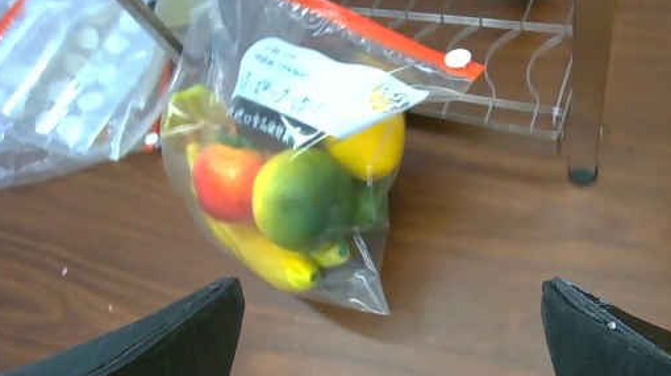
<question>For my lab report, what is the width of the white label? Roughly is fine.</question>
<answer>5 centimetres.</answer>
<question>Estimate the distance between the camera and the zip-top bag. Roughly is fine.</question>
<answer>34 centimetres.</answer>
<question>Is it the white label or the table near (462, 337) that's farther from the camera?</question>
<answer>The table.</answer>
